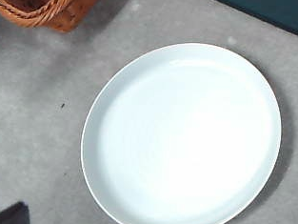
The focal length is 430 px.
The scene depth at the surface at [205, 98] is 0.40 m.
The pale round plate at pixel [181, 137] is at a depth of 0.40 m.
Along the camera's viewing axis, the surface at [265, 184] is 0.34 m out.
Of the surface at [133, 86] and the surface at [224, 177], nearest the camera position is the surface at [224, 177].
From where the picture was taken, the surface at [69, 190] is about 0.42 m away.
From where the picture was taken, the surface at [38, 59] is about 0.50 m away.
The distance of the pale round plate at pixel [181, 137] from the surface at [14, 211] is about 0.29 m.
